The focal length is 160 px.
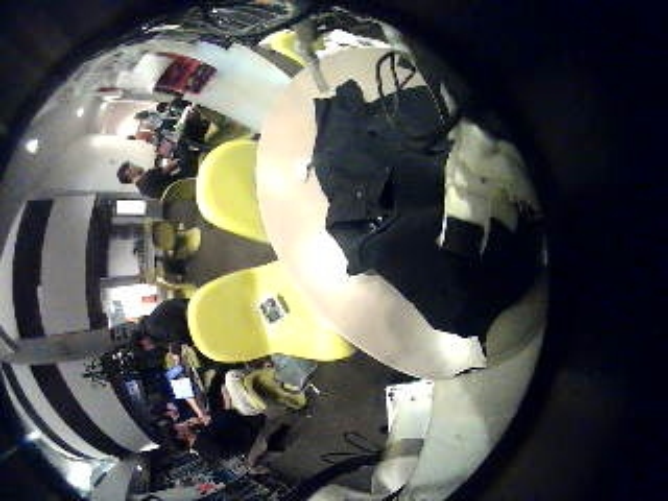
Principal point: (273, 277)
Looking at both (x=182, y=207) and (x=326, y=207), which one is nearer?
(x=326, y=207)

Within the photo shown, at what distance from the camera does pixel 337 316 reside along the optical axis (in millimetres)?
282

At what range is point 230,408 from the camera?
1040 mm

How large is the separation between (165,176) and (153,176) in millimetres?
142

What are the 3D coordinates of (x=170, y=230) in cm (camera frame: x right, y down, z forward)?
(-155.0, -72.7, 207.7)

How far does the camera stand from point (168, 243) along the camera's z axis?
2.05 metres

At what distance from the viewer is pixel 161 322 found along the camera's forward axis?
47.32 inches

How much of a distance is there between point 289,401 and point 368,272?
1.60 meters

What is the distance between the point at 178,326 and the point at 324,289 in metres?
1.44

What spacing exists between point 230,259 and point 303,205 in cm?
169.2

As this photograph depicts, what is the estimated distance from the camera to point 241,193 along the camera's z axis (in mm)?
526

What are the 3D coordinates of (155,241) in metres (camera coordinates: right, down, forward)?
(-1.660, -0.531, 1.888)

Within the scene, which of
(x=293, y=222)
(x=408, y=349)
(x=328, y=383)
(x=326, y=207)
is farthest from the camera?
(x=328, y=383)

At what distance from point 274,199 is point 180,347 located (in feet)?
5.09

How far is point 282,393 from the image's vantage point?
49.33 inches

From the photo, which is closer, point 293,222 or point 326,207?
point 326,207

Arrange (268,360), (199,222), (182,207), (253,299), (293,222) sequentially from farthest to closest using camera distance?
(182,207), (199,222), (268,360), (253,299), (293,222)

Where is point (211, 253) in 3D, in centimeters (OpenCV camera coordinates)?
(-88.5, -36.4, 221.9)

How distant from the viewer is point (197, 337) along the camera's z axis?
674 mm

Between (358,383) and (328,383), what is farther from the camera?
(328,383)

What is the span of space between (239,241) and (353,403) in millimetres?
1976

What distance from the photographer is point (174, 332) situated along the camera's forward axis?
4.057 feet

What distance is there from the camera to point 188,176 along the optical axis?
140.4 centimetres
